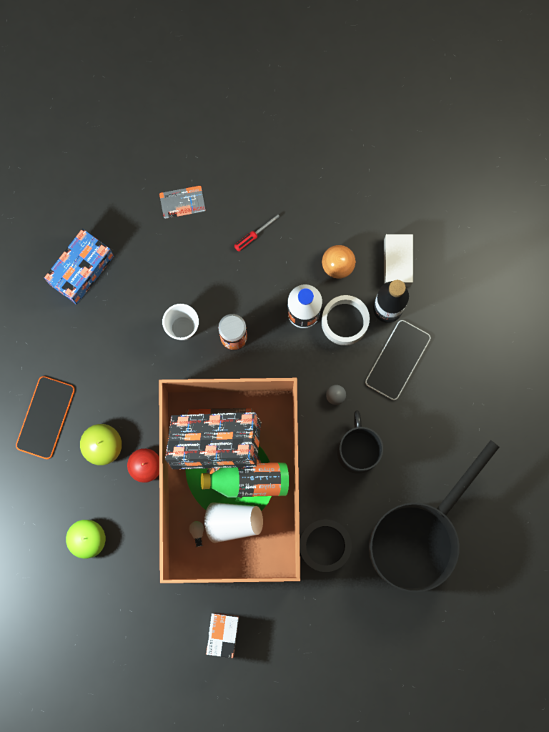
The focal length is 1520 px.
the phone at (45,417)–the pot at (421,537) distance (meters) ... 0.8
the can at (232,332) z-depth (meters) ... 2.9
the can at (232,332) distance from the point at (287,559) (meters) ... 0.5
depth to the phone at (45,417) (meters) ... 3.0
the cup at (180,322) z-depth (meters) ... 3.0
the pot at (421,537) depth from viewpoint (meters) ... 3.0
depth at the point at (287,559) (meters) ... 3.0
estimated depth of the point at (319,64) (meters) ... 3.1
